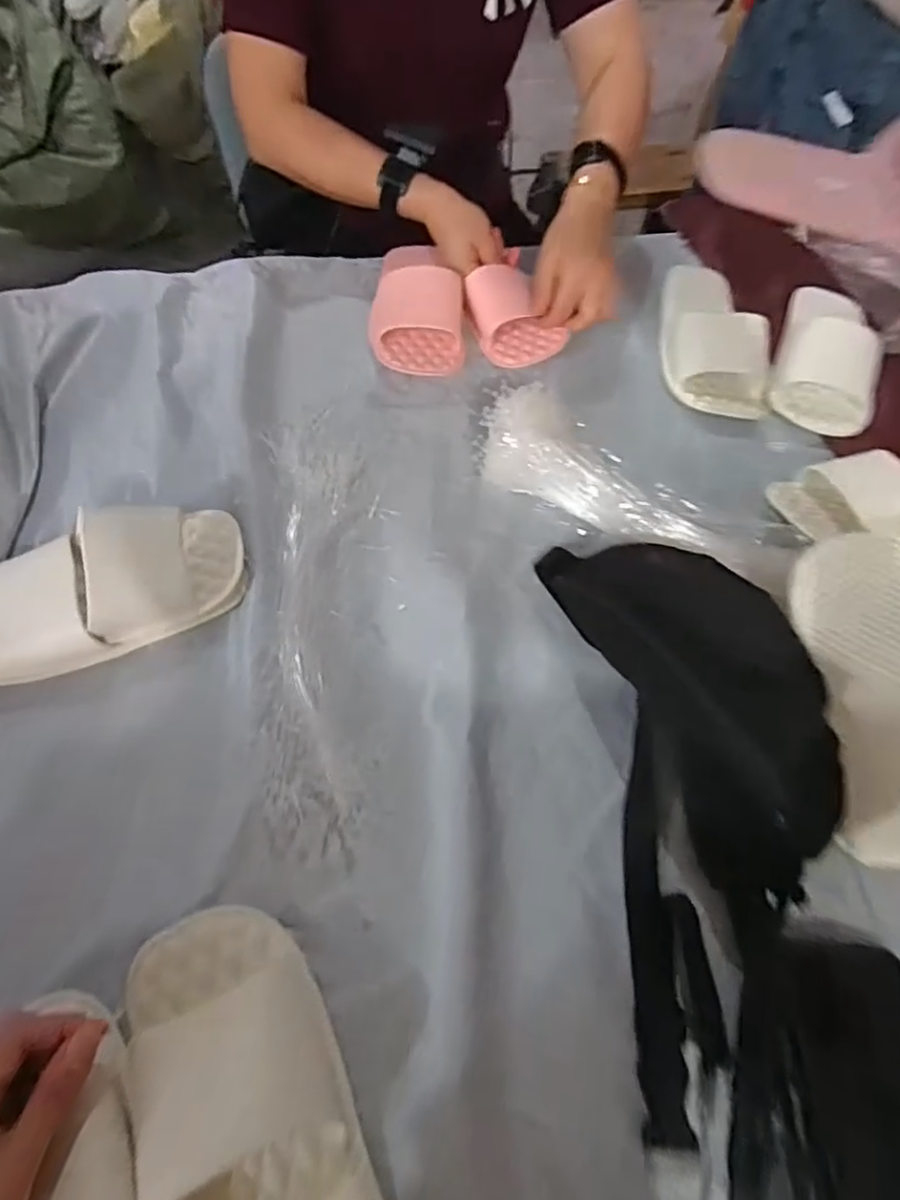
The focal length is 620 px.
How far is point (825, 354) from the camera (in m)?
0.634
